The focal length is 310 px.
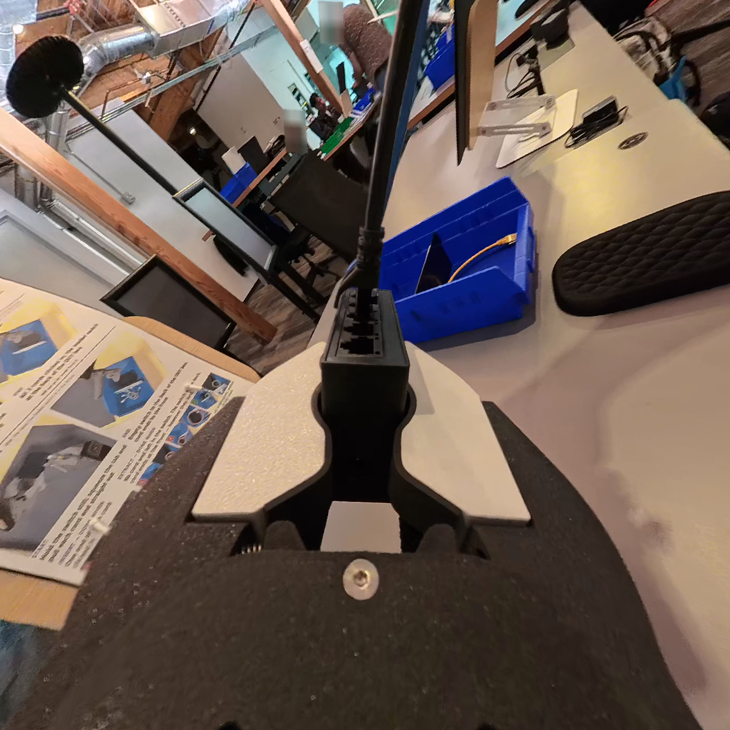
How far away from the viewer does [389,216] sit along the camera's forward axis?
1099 mm

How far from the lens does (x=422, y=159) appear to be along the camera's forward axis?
124.7 cm

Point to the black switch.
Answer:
(363, 379)

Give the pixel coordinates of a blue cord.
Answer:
[401, 150]

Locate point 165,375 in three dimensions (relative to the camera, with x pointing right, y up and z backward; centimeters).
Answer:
(-28.3, -1.4, -43.5)

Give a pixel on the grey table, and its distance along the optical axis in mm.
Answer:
(592, 434), 282 mm

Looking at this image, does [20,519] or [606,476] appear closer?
[606,476]

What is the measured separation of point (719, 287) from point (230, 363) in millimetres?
586

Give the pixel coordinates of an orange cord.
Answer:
(480, 254)

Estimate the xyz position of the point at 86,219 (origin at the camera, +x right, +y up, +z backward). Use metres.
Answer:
(-3.409, 1.778, -3.754)

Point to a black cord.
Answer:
[373,221]

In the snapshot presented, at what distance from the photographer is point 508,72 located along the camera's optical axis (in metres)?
1.172

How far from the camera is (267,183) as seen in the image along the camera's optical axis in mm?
2280

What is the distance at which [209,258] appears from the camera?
4.937 meters

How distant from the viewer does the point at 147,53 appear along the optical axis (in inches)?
134.11

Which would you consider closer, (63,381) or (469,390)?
(469,390)

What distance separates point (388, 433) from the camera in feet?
0.296

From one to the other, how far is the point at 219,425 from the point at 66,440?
417mm

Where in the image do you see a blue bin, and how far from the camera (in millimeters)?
(466, 284), 377 millimeters

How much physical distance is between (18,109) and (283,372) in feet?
7.395

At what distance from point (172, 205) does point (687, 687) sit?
6.149 meters

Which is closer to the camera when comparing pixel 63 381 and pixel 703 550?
pixel 703 550

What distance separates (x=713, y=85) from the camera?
1.398 meters
